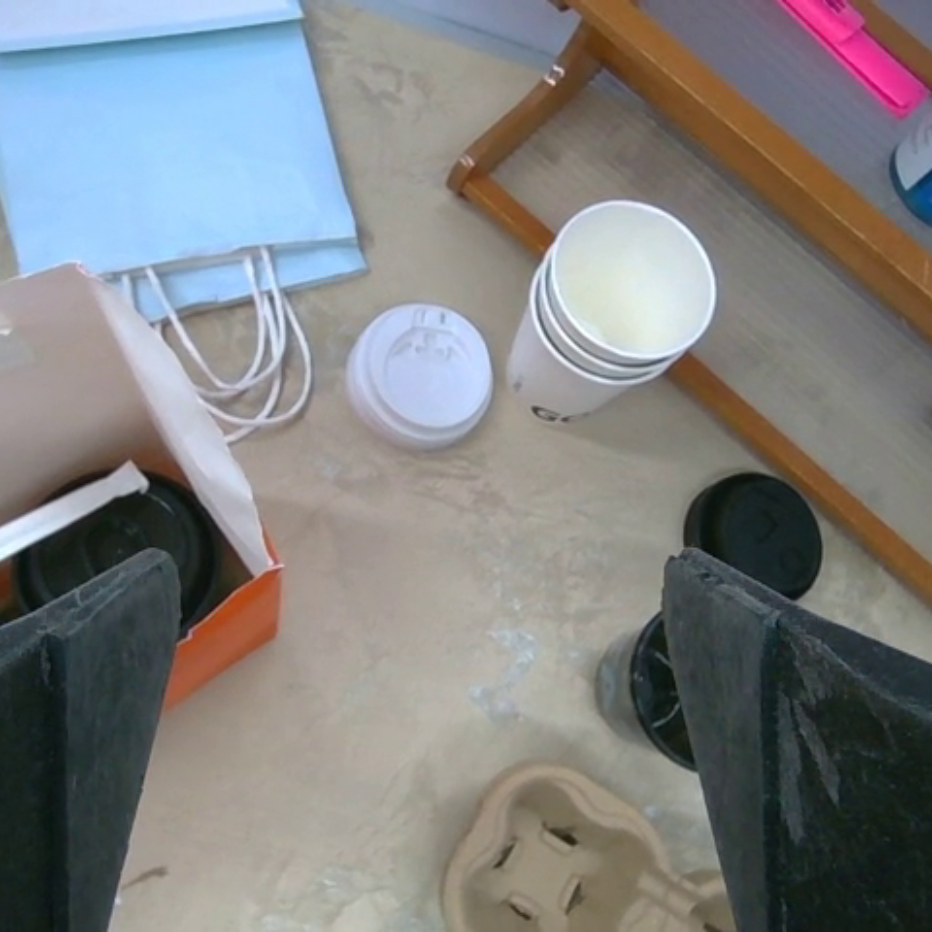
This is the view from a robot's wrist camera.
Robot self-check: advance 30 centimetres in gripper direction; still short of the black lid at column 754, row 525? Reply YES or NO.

NO

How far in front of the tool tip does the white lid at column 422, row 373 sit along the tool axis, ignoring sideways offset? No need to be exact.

29 centimetres

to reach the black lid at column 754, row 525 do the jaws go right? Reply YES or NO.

YES

